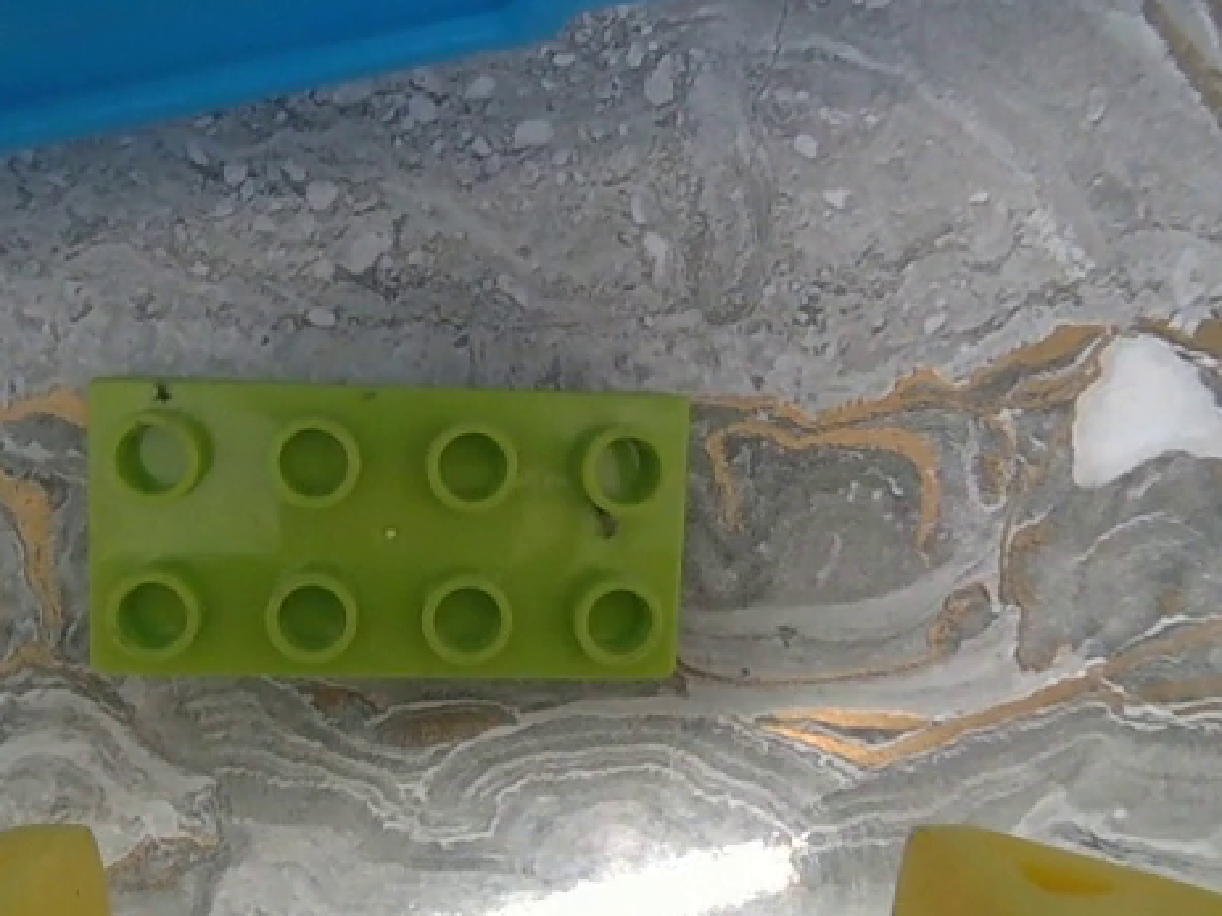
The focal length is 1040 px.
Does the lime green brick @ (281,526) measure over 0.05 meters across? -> no
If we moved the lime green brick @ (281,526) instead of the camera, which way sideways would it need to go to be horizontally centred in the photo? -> right
